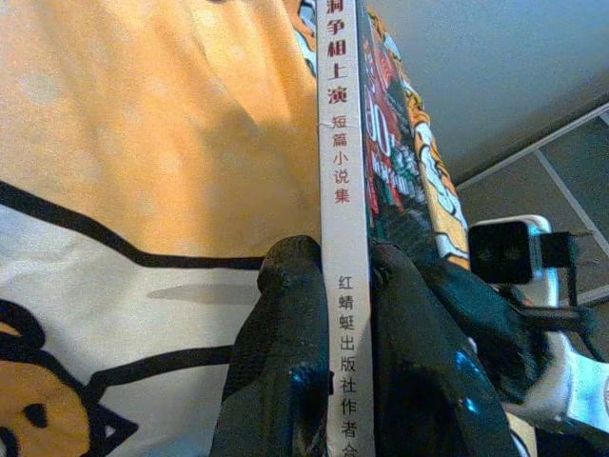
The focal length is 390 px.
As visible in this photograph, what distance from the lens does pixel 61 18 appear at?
0.131 m

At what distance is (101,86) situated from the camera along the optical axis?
139mm

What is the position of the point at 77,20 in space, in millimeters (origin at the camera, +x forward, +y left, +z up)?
(136, 81, 73)

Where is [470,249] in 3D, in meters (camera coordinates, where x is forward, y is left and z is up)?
(0.259, -0.108, -0.014)

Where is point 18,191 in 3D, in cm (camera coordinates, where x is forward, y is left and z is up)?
(11.1, 8.3, 1.1)

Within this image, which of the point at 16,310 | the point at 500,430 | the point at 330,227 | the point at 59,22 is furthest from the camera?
the point at 59,22

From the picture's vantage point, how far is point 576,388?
220 millimetres

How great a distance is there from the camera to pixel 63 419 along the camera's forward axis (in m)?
0.117

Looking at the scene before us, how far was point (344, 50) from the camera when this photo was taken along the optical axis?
9.7 cm

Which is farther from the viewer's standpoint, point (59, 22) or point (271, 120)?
point (271, 120)

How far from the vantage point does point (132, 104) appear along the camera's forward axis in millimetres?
150

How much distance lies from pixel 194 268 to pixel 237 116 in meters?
0.087

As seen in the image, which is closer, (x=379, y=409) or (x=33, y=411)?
(x=379, y=409)

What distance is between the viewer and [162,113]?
162mm

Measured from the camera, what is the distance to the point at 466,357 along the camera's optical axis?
0.210 ft

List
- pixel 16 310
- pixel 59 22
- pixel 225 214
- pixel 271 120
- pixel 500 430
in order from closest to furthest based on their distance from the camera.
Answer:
pixel 500 430, pixel 16 310, pixel 59 22, pixel 225 214, pixel 271 120

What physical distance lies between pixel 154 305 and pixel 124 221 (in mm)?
31

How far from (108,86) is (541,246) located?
0.245 metres

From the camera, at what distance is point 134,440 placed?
0.417ft

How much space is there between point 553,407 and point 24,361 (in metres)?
0.251

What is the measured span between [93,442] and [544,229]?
259 millimetres

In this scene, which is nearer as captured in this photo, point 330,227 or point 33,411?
point 330,227

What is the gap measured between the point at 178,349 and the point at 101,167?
0.223 feet
